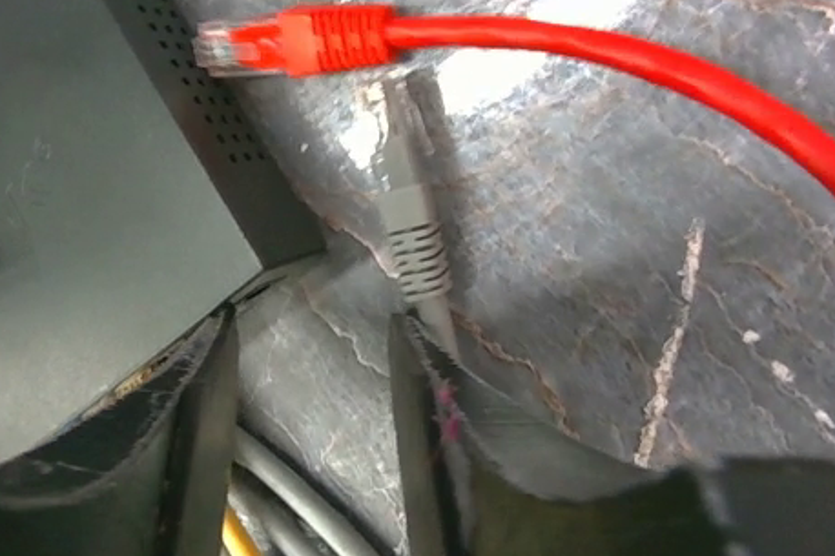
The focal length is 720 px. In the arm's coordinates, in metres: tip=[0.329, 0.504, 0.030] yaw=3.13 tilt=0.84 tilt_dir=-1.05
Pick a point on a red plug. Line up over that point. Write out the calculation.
Red plug: at (292, 41)
Going straight down, the gripper lands at: (343, 317)
Error right in the picture ≈ -0.004 m
Error up in the picture ≈ 0.059 m
Picture right, in the arm's axes = (cos(yaw), sin(yaw)) = (cos(3.13), sin(3.13)) = (-1.000, 0.012)
Picture up, in the arm's axes = (-sin(yaw), cos(yaw)) = (-0.012, -1.000)
Move = error right × picture right + error up × picture up = -0.004 × (-1.000, 0.012) + 0.059 × (-0.012, -1.000) = (0.003, -0.059) m
New position = tip + move = (0.329, 0.504) + (0.003, -0.059) = (0.332, 0.445) m
Length of the move = √(0.003² + (-0.059)²) = 0.059 m
Lined up before moving (within 0.02 m)? 0.059 ≥ 0.02, so no
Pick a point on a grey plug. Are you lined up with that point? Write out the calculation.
Grey plug: at (409, 185)
Going straight down, the gripper lands at: (343, 317)
Error right in the picture ≈ 0.019 m
Error up in the picture ≈ 0.031 m
Picture right, in the arm's axes = (cos(yaw), sin(yaw)) = (cos(3.13), sin(3.13)) = (-1.000, 0.012)
Picture up, in the arm's axes = (-sin(yaw), cos(yaw)) = (-0.012, -1.000)
Move = error right × picture right + error up × picture up = 0.019 × (-1.000, 0.012) + 0.031 × (-0.012, -1.000) = (-0.019, -0.031) m
New position = tip + move = (0.329, 0.504) + (-0.019, -0.031) = (0.310, 0.473) m
Length of the move = √((-0.019)² + (-0.031)²) = 0.036 m
Lined up (within 0.02 m)? 0.036 ≥ 0.02, so no
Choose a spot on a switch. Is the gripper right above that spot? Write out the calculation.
Switch: at (55, 177)
Going straight down, the gripper lands at: (343, 317)
Error right in the picture ≈ -0.058 m
Error up in the picture ≈ 0.031 m
Picture right, in the arm's axes = (cos(yaw), sin(yaw)) = (cos(3.13), sin(3.13)) = (-1.000, 0.012)
Picture up, in the arm's axes = (-sin(yaw), cos(yaw)) = (-0.012, -1.000)
Move = error right × picture right + error up × picture up = -0.058 × (-1.000, 0.012) + 0.031 × (-0.012, -1.000) = (0.058, -0.032) m
New position = tip + move = (0.329, 0.504) + (0.058, -0.032) = (0.387, 0.472) m
Length of the move = √(0.058² + (-0.032)²) = 0.066 m
Lined up (within 0.02 m)? 0.066 ≥ 0.02, so no
